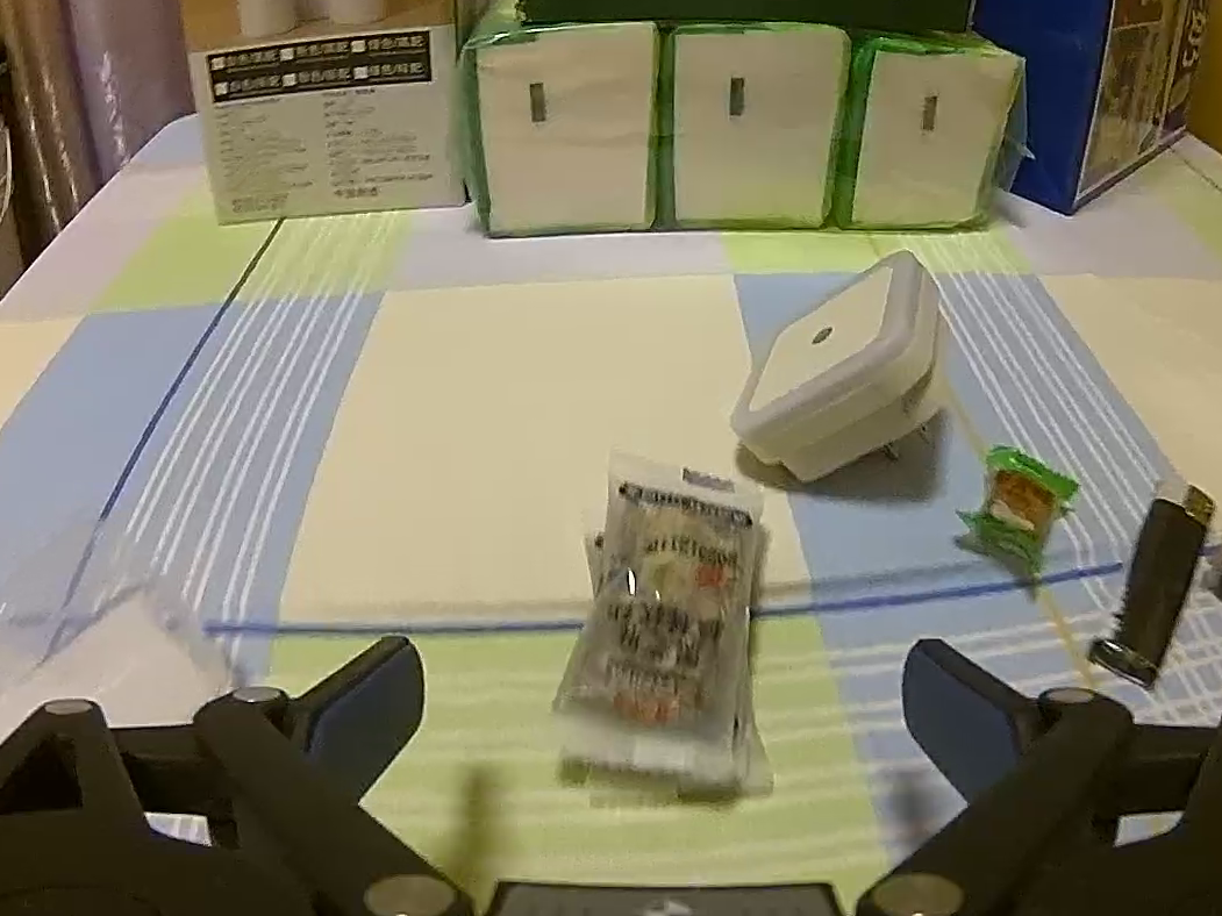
Input: Turning the photo upside down by spinning it 180 degrees, on which side would the white plug adapter appear, right or left?
Output: Left.
Input: Which way, left or right, is the wrong direction to pan the camera to centre the white plug adapter?
Output: Left.
